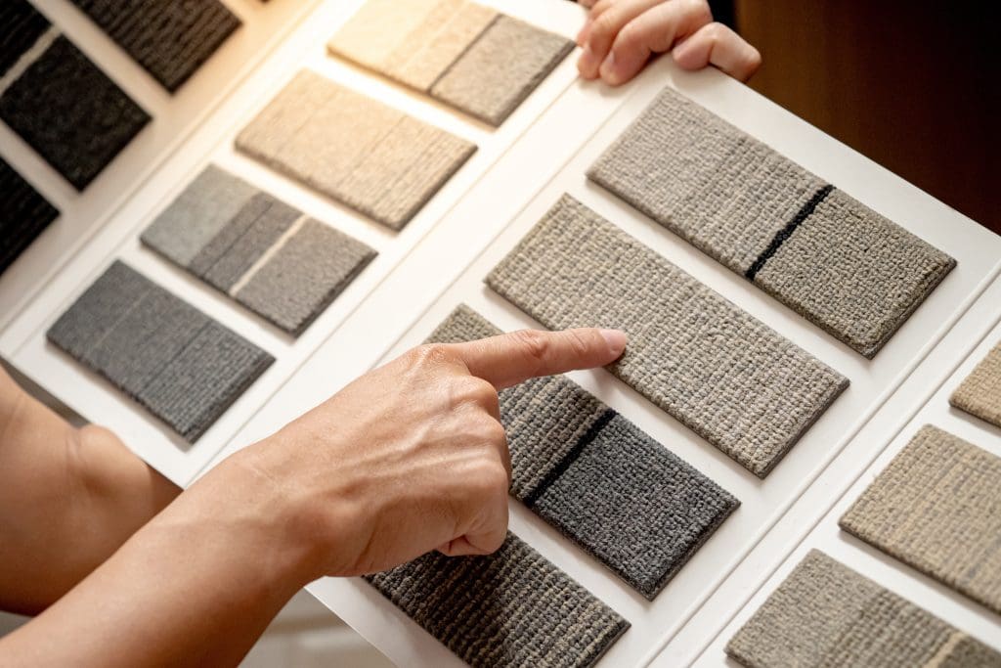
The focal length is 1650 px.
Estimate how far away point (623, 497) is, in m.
0.69
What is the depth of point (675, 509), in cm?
68.8
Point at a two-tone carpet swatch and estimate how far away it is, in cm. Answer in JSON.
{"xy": [770, 220], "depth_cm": 72.8}
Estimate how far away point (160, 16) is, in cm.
86.7
